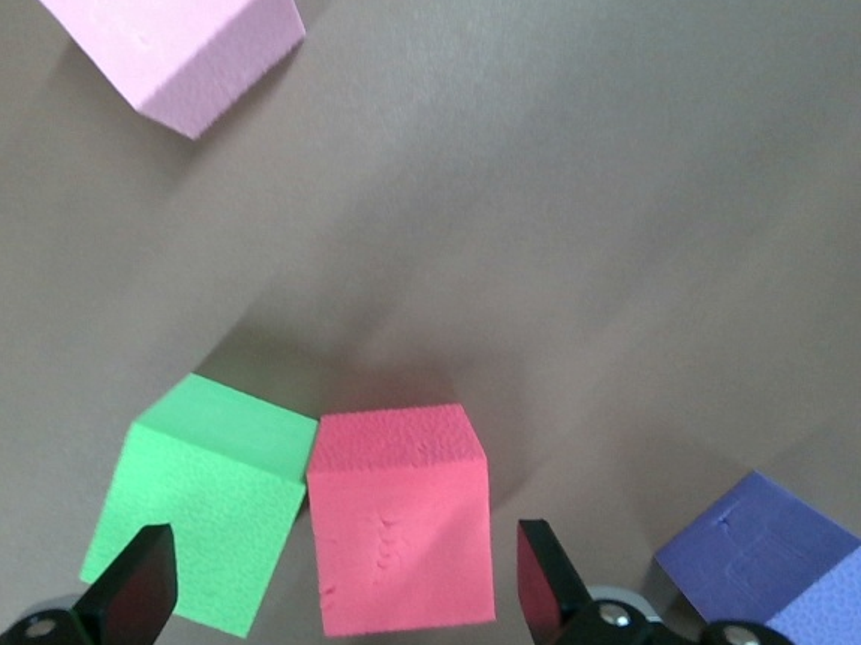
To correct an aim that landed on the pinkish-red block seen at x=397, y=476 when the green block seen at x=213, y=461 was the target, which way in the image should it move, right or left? Left
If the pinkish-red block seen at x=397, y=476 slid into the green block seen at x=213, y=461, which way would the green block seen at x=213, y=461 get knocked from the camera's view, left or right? Left
